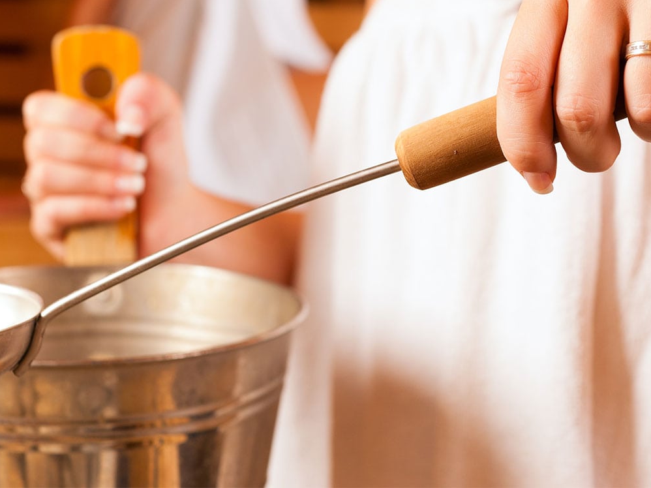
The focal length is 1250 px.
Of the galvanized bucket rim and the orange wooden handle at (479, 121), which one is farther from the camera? the galvanized bucket rim
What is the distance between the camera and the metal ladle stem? approx. 459 mm
